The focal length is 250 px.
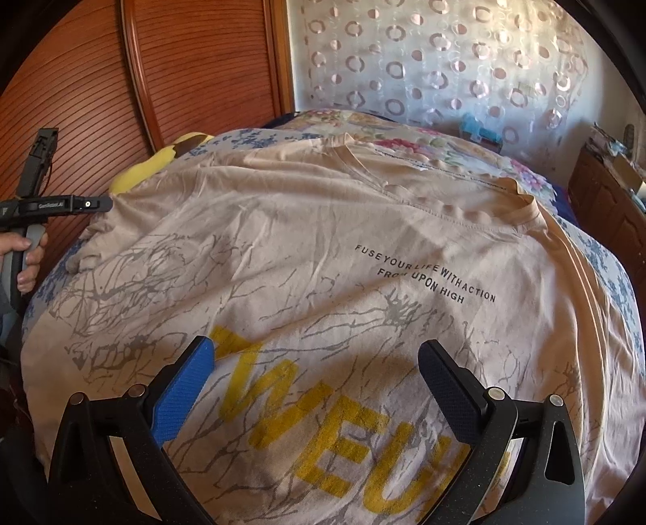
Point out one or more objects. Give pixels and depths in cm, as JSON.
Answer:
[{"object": "peach T-shirt", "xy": [323, 250], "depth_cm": 16.6}]

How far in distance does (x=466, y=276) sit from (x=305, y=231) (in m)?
0.12

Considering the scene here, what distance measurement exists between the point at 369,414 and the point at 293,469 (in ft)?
0.14

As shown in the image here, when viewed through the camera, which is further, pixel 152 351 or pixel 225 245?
pixel 225 245

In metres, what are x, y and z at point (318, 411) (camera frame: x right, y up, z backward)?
(0.001, -0.066, -0.101)

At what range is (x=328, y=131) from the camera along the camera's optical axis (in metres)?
1.02

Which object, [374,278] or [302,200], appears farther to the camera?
[302,200]

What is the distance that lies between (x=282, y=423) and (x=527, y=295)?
0.566ft

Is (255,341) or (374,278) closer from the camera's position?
(255,341)

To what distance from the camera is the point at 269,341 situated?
116 millimetres

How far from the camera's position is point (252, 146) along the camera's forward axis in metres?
0.31

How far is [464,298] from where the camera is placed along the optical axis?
13.1 cm

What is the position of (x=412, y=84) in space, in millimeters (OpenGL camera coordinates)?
(709, 1358, -1368)

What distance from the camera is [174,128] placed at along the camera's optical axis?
0.67 m

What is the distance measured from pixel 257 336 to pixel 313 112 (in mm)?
1359

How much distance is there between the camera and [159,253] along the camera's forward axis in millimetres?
179

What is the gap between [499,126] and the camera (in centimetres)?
122.4

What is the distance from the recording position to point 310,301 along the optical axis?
141 millimetres
